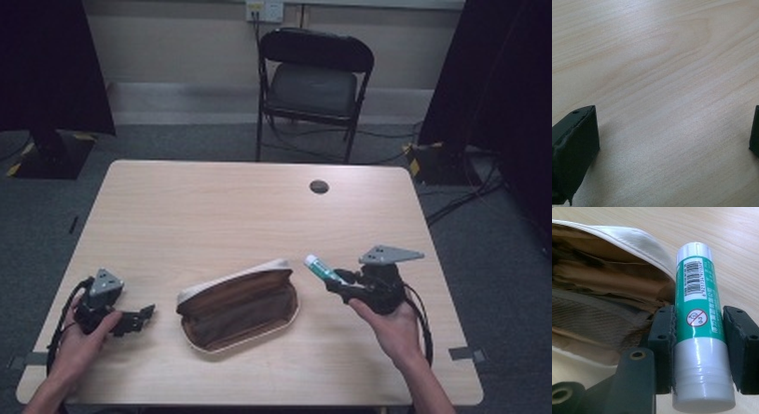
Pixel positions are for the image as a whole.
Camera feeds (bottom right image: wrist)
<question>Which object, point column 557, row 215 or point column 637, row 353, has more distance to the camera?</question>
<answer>point column 557, row 215</answer>
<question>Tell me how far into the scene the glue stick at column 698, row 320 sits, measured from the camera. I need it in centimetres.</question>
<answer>approx. 9.3 cm</answer>
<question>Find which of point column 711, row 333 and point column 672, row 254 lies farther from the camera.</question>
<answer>point column 672, row 254</answer>
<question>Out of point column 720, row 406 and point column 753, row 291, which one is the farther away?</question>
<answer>point column 753, row 291</answer>
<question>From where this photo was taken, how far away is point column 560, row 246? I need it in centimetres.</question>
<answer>approx. 22.8 cm</answer>
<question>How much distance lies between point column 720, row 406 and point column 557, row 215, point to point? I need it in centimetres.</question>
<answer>approx. 52.6 cm</answer>
